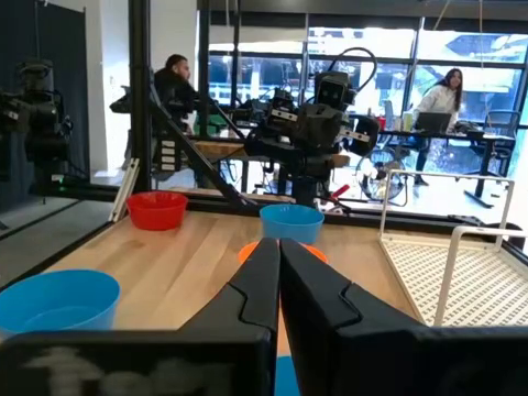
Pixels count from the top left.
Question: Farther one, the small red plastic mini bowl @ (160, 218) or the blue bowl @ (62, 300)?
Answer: The small red plastic mini bowl

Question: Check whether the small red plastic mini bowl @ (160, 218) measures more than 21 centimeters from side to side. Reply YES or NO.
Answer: NO

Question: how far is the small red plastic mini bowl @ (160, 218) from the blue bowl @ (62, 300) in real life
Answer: Approx. 27.3 centimeters

